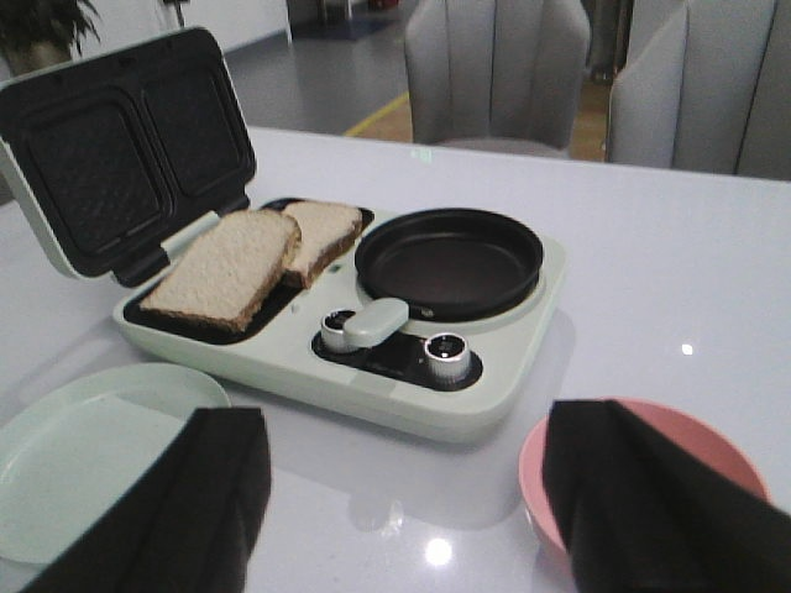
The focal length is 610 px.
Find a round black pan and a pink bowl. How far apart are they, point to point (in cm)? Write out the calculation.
Round black pan: at (462, 264), depth ≈ 55.5 cm
Pink bowl: at (680, 426), depth ≈ 37.8 cm
Offset across the image ≈ 15.4 cm
Depth offset = 55.5 - 37.8 = 17.7 cm
Straight-line distance = √(offset across the image² + depth offset²) = √(15.4² + 17.7²) = 23.5 cm
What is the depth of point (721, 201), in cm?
74.4
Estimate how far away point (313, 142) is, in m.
1.014
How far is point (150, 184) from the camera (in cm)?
57.2
